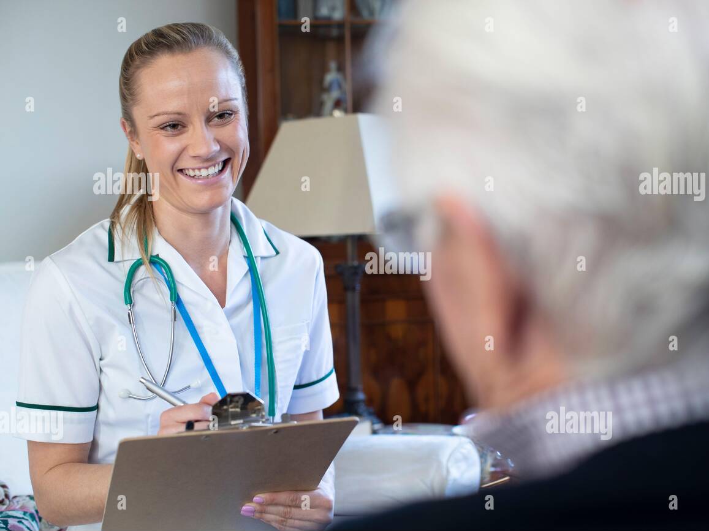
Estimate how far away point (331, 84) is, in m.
2.500
